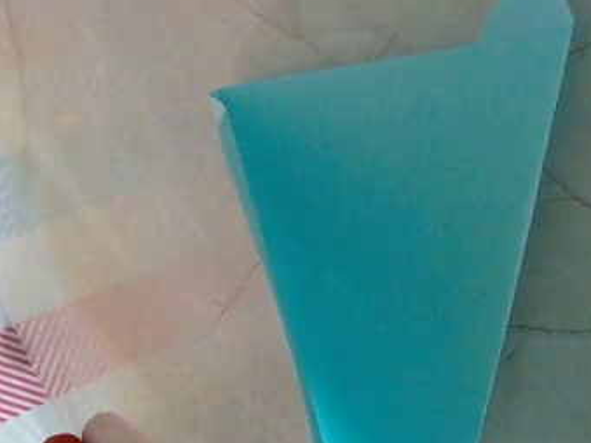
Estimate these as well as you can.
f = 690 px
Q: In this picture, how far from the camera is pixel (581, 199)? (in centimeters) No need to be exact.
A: Around 8 centimeters.
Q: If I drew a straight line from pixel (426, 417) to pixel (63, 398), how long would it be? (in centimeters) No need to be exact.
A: 49 centimeters or so.
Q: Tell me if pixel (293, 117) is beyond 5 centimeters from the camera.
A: yes
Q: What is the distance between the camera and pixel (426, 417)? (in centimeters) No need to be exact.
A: Roughly 12 centimeters from the viewpoint.
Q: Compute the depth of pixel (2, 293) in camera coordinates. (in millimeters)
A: About 619 millimeters from the camera.
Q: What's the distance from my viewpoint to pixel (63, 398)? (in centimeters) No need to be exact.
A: Roughly 55 centimeters from the viewpoint.
